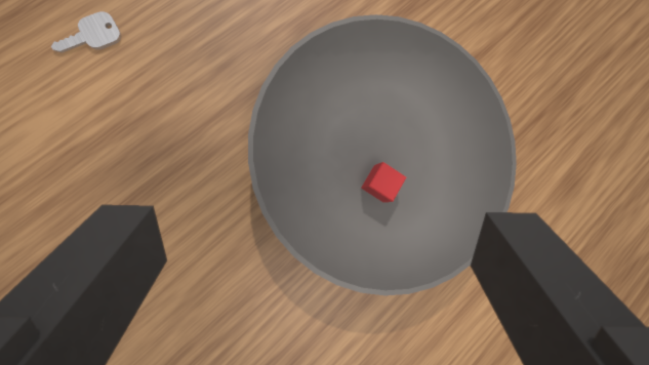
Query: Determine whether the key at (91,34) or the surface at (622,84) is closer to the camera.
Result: the key at (91,34)
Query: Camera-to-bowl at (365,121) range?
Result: 24.1 cm
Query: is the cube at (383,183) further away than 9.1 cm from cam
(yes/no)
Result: yes
